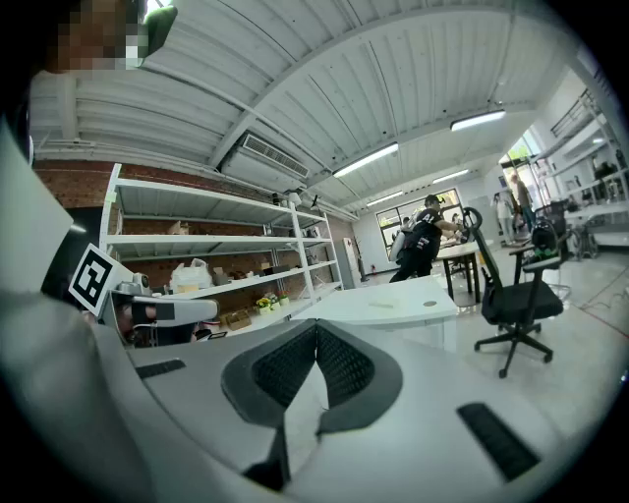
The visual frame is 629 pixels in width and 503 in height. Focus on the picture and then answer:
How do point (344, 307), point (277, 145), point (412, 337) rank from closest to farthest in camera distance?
point (412, 337)
point (344, 307)
point (277, 145)

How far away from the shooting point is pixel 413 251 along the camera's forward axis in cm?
172.2

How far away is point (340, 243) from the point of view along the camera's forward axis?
12.149 feet

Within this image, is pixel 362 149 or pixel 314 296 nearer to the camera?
pixel 314 296

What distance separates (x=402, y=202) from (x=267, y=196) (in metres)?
5.09

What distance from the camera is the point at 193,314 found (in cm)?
13.3

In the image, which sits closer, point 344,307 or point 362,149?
point 344,307

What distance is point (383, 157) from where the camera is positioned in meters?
2.82

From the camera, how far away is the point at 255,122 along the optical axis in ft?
4.98

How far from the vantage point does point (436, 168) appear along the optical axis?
124.57 inches

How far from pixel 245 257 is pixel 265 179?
4.435 ft

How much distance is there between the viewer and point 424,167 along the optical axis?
3.31m

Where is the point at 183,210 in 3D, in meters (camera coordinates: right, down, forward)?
(-1.422, -0.402, 1.247)

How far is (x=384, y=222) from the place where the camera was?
19.009 feet

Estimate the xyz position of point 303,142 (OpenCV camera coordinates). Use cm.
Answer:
(-21.8, -170.8, 210.6)

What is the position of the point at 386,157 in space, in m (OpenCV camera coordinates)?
(1.552, -2.013, 2.820)

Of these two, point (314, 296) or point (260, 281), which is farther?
point (314, 296)

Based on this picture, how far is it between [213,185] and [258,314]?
6.260ft

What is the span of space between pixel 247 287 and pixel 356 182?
362.4 cm

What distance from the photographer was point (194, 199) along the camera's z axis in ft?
3.74

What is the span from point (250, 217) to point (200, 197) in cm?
84.2

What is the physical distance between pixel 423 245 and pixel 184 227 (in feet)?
8.50

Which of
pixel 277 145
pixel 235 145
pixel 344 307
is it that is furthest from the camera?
pixel 277 145
